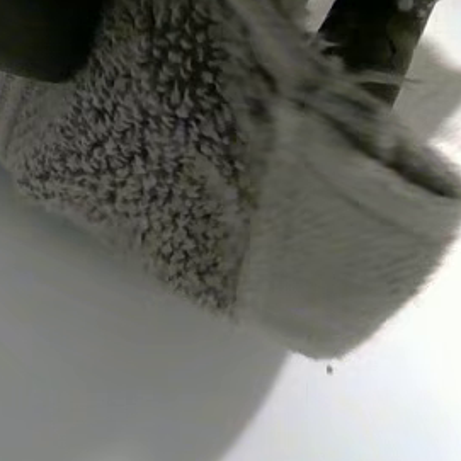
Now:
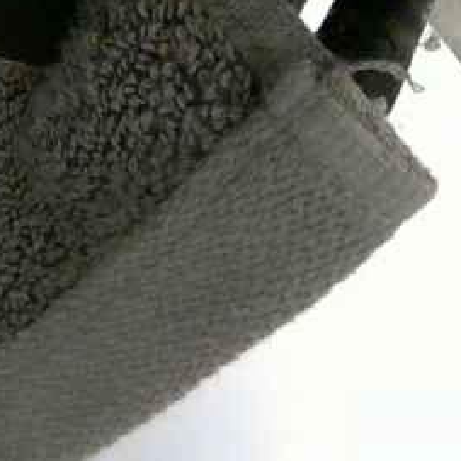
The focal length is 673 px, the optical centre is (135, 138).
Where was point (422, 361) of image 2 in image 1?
out of view
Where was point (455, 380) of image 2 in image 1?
out of view
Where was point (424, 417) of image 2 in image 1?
out of view
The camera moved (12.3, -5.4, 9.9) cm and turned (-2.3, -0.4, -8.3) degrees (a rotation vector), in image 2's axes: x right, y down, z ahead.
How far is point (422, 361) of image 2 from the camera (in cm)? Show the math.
Same point in image 1: out of view, so can't triangulate
Estimated depth: about 31.5 cm
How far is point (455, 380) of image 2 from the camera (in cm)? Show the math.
Same point in image 1: out of view, so can't triangulate
Estimated depth: about 31.8 cm
